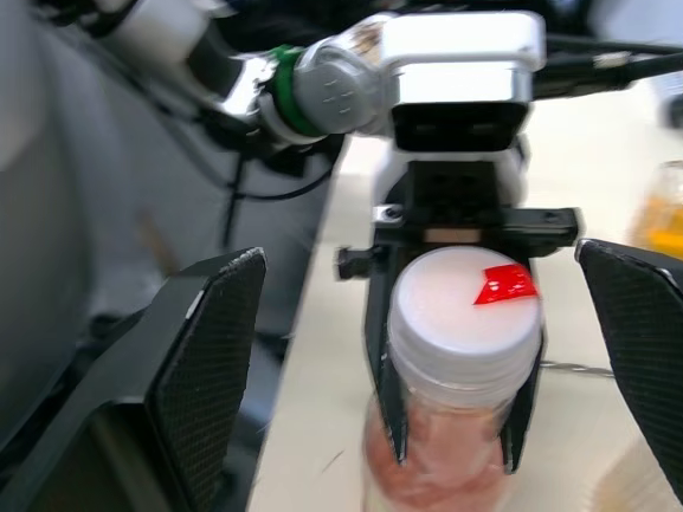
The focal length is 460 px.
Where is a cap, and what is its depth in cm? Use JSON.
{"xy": [464, 351], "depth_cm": 10.9}
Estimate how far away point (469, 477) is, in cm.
14.6
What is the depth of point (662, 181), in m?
0.34
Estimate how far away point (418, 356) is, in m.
0.12
